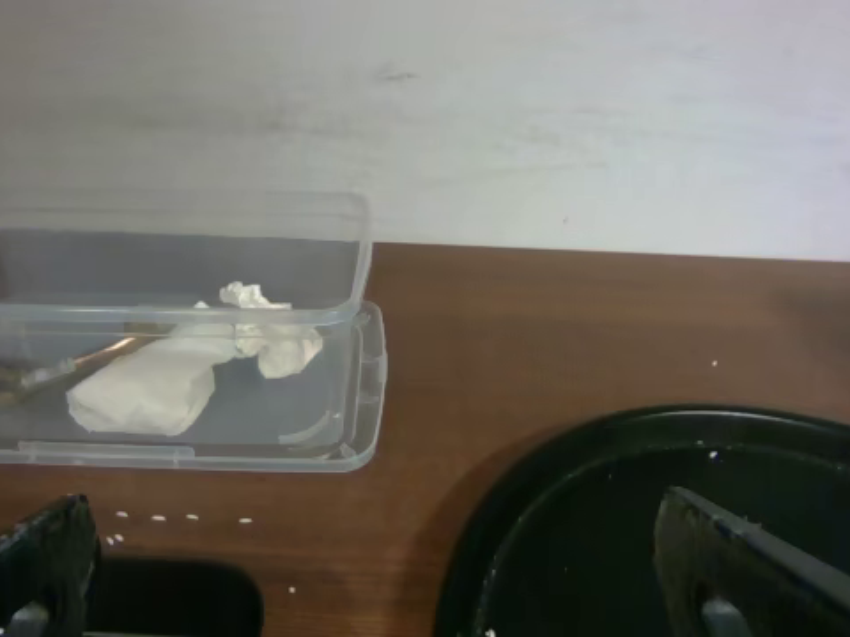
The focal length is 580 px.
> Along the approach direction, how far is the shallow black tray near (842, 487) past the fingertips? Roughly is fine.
0.18 m
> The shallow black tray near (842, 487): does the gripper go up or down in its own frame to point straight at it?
Down
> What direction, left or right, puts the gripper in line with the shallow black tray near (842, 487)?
Right
